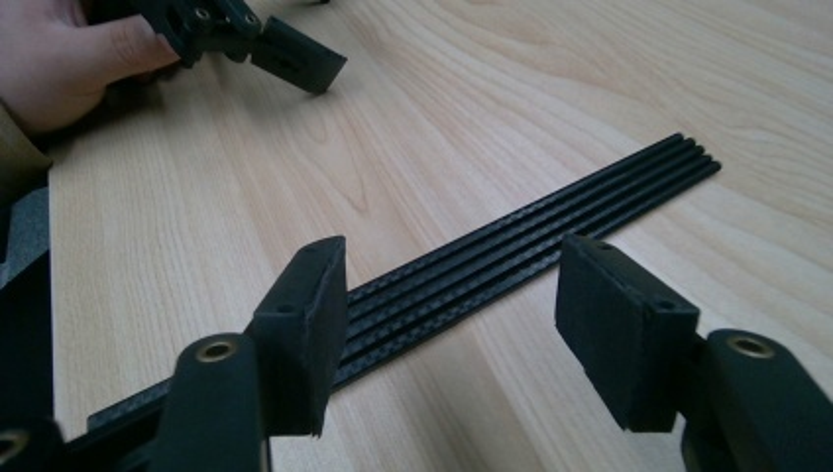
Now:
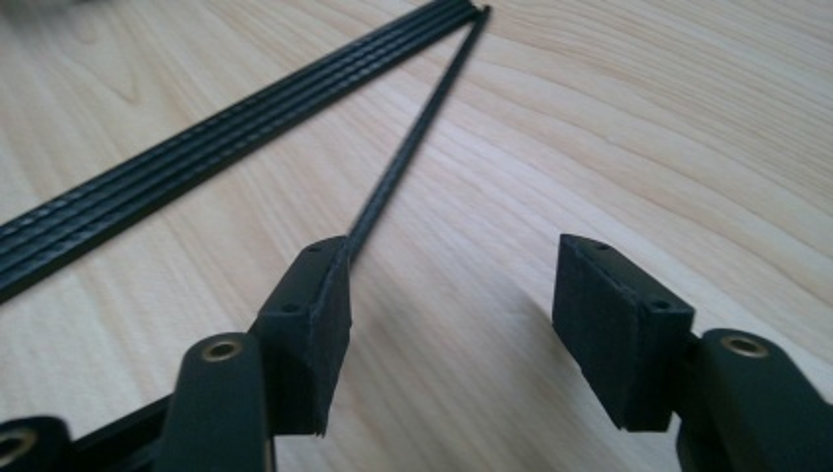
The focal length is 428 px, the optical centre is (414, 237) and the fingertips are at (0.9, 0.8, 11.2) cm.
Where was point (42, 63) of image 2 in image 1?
[283, 159]
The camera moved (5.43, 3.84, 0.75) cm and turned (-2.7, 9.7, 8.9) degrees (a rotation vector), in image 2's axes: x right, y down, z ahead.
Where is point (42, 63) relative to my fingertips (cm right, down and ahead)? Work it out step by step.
In image 1: (283, 159)
Lens distortion: small
With the camera's turn undone = (283, 159) rotated by (2.7, -9.7, -8.9) degrees = (184, 160)
Shift in x = 184 - 42 = 142 px
Pixels from centre = 184 - 414 = -230 px
Depth = (focal length * move right - pixels from centre * move ahead) / shift = (428 * 5.43 - (-230) * 0.75) / 142 = (2324.04 - (-172.5)) / 142 = 2496.54 / 142 = 17.6 cm
Right of the camera: about -15.5 cm
Down from the camera: about -7.2 cm
Offset = (right, down, depth) - fingertips = (-15.5, -7.2, 17.6) - (0.9, 0.8, 11.2) = (-16.4, -8.0, 6.4) cm
Would closing now pinch that exact spot? no
